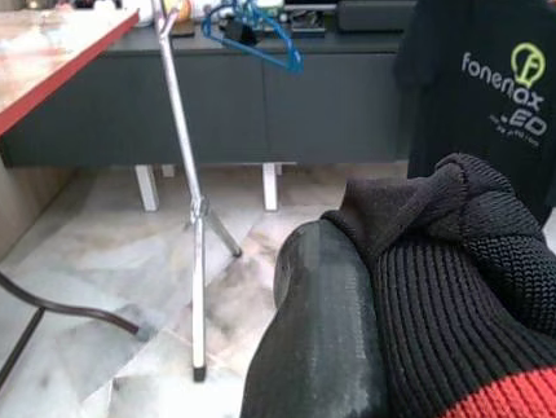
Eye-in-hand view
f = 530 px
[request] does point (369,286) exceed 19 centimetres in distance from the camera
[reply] No.
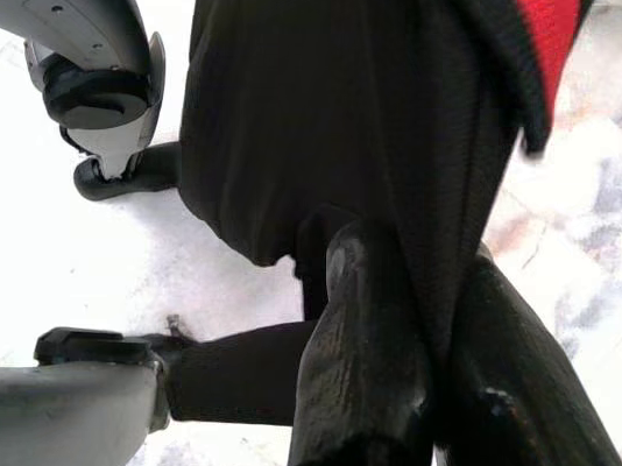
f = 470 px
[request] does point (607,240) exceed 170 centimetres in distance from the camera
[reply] No.
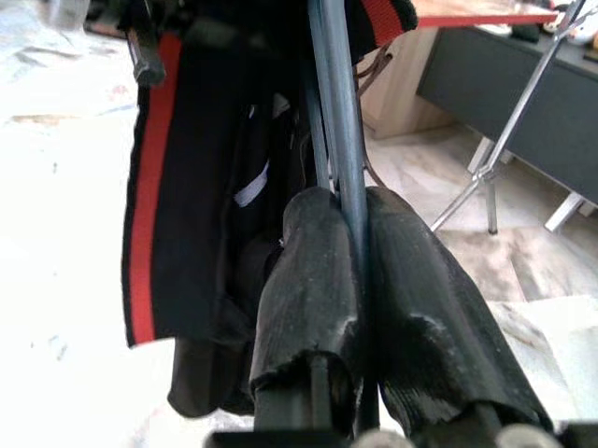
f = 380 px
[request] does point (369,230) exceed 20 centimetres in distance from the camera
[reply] No.
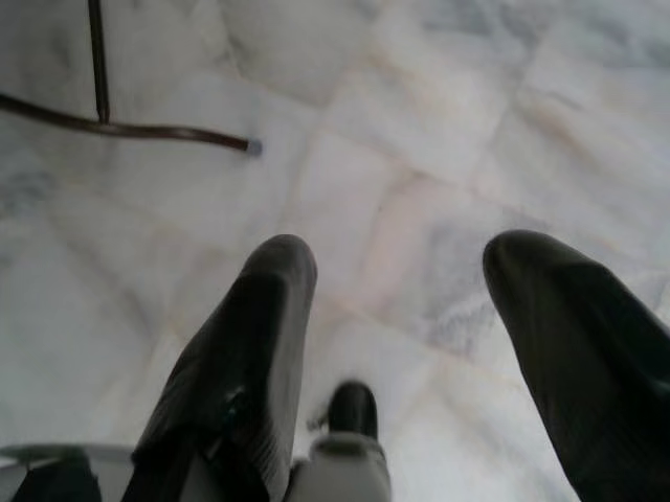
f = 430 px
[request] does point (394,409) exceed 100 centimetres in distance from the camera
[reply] No.
